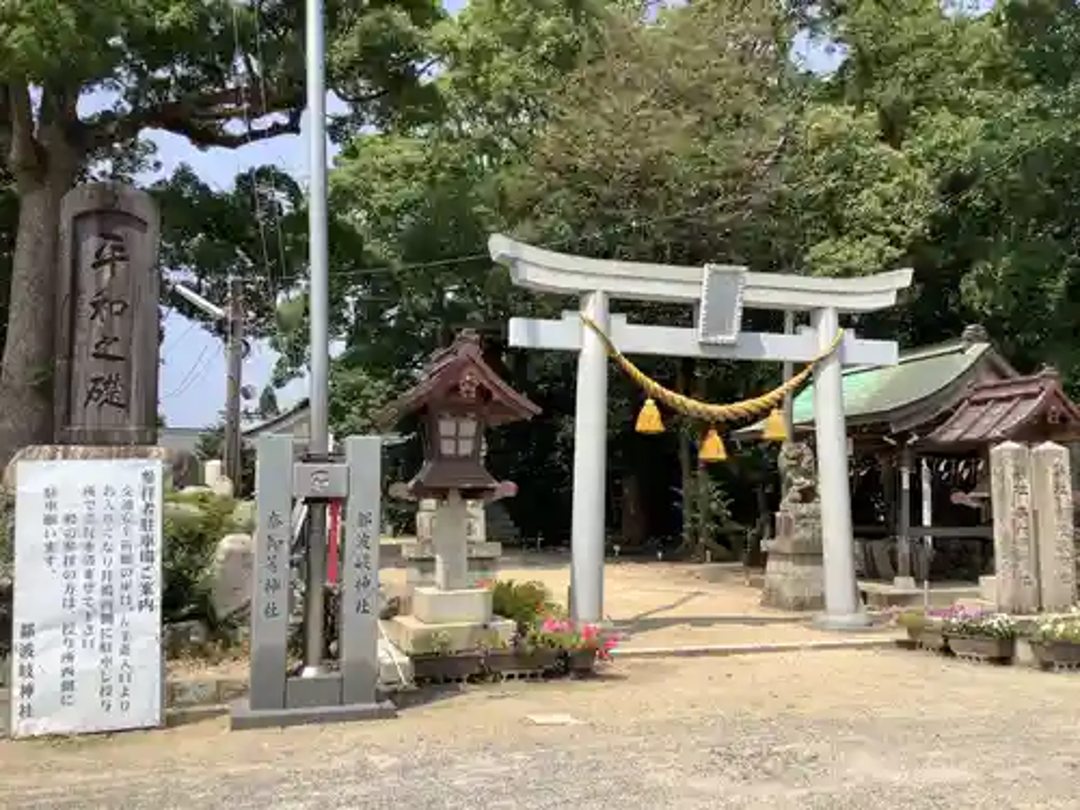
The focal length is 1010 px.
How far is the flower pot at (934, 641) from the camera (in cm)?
1123.0
